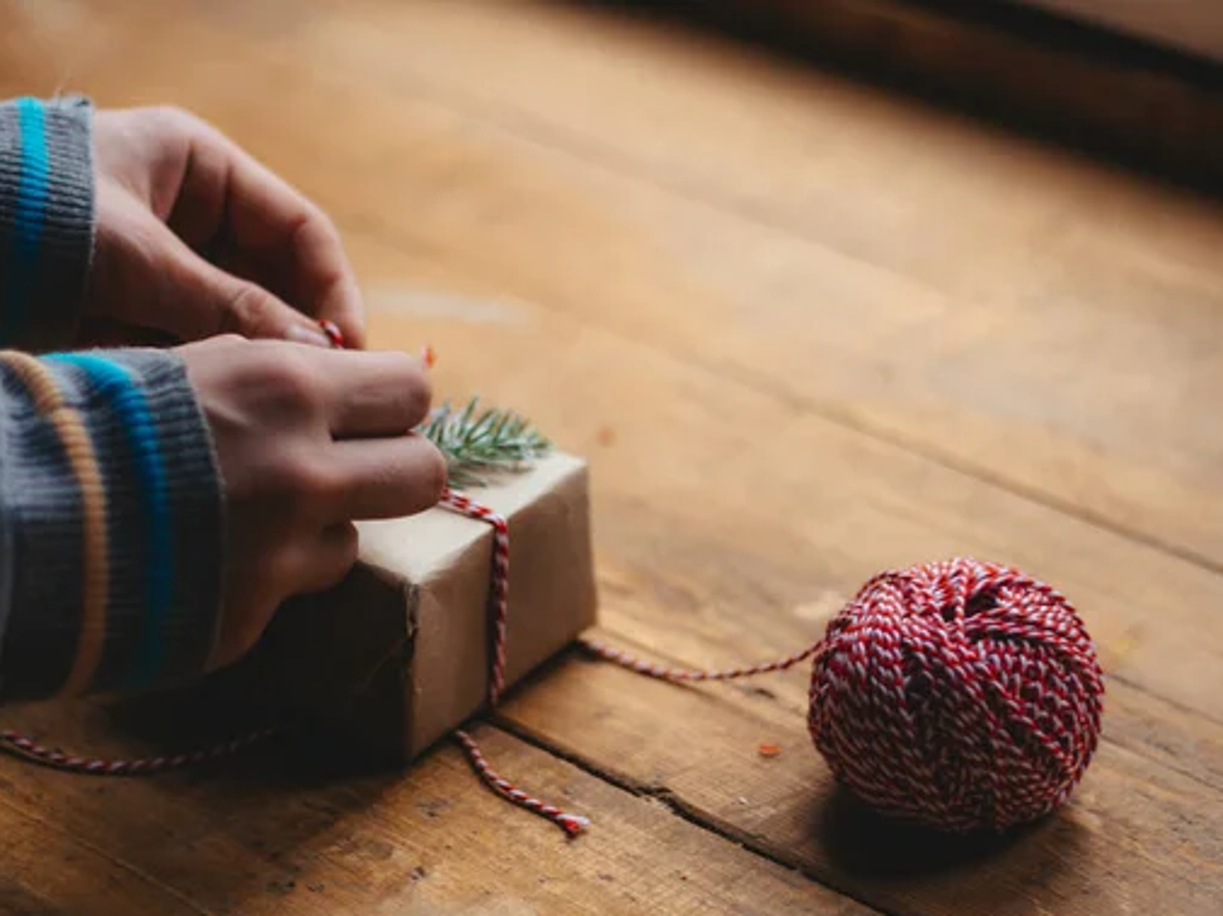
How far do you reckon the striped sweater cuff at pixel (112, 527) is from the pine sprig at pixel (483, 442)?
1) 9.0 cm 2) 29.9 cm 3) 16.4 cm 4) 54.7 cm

3) 16.4 cm

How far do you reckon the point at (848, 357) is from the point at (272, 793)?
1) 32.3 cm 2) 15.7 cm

1) 32.3 cm

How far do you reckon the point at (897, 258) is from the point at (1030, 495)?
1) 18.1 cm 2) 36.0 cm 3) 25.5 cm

1) 18.1 cm

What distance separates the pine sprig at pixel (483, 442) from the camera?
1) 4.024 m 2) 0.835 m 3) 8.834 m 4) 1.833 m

2) 0.835 m

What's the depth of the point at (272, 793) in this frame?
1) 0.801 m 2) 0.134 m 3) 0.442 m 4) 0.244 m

1) 0.801 m

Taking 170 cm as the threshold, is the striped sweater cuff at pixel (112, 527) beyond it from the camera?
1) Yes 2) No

2) No

